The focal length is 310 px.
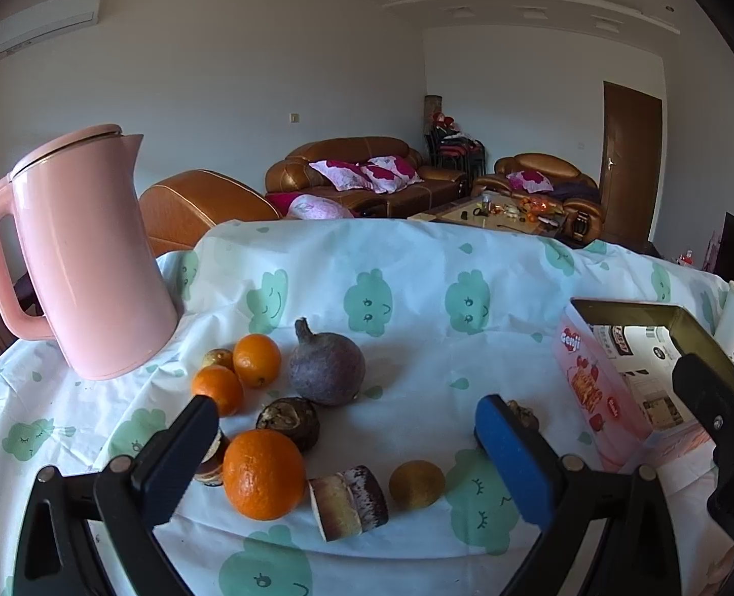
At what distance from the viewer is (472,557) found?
105mm

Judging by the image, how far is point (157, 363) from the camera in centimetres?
22.5

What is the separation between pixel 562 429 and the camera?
16.9 cm

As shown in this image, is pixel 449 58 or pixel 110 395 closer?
pixel 110 395

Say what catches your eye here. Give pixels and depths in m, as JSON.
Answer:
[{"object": "small yellow-brown fruit", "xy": [416, 484], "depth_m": 0.128}, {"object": "purple round fruit", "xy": [325, 368], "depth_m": 0.177}, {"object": "pink kettle", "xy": [86, 260], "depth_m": 0.171}, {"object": "dark mangosteen", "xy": [287, 422], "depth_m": 0.160}]

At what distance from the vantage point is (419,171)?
3.38 metres

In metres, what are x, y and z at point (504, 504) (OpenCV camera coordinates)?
(0.077, 0.110, 0.129)

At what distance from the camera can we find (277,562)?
102 millimetres

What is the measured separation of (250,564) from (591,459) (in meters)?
0.21

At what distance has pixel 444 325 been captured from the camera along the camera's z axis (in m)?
0.27

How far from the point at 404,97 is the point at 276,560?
14.729 feet

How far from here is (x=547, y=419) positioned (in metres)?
0.18

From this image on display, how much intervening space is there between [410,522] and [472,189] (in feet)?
12.96

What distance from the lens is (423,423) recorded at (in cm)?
18.4

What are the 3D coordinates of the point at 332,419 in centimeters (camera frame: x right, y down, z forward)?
(-2.2, 7.8, 18.7)

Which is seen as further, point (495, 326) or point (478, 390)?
point (495, 326)

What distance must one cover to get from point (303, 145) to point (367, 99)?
1140mm

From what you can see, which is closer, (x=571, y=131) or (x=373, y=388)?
(x=373, y=388)
